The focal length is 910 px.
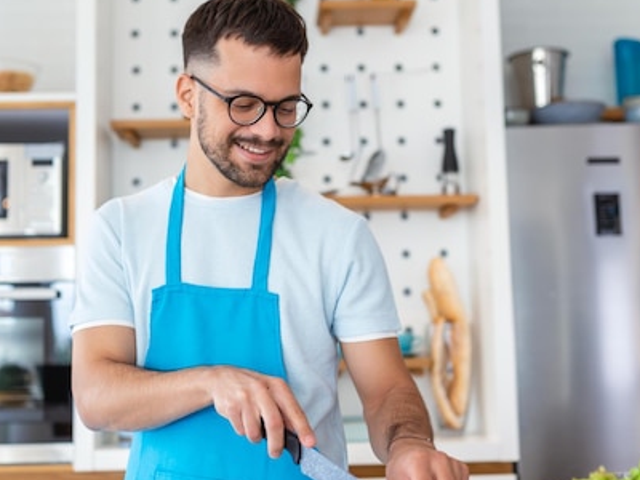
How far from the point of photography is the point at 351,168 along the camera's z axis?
3310mm

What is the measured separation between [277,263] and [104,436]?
1549 mm

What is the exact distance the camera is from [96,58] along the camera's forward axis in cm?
295

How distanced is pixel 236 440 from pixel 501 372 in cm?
161

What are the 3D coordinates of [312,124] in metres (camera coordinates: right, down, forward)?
(-0.03, -0.42, 3.32)

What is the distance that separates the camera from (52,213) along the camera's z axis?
2.88 metres

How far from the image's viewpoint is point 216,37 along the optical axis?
146cm

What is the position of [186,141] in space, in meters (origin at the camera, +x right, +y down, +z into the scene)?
(-0.49, -0.36, 3.31)

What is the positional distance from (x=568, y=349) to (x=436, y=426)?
575 millimetres

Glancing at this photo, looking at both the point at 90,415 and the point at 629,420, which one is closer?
the point at 90,415

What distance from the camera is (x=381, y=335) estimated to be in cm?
156

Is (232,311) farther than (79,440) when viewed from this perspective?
No

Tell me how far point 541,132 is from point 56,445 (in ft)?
5.98

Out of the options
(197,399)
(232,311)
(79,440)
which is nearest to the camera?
(197,399)

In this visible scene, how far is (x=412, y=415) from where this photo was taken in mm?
1425

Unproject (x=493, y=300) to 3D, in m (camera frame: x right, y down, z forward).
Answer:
(0.55, 0.19, 2.91)

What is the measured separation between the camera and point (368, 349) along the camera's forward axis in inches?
61.2

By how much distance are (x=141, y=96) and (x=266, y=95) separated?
1941 millimetres

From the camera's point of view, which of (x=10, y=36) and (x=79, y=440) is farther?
(x=10, y=36)

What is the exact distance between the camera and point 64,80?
3567 mm

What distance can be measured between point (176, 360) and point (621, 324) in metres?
1.85

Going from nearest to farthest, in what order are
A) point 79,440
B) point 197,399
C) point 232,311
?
point 197,399
point 232,311
point 79,440

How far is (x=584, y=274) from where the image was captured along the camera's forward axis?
9.63ft
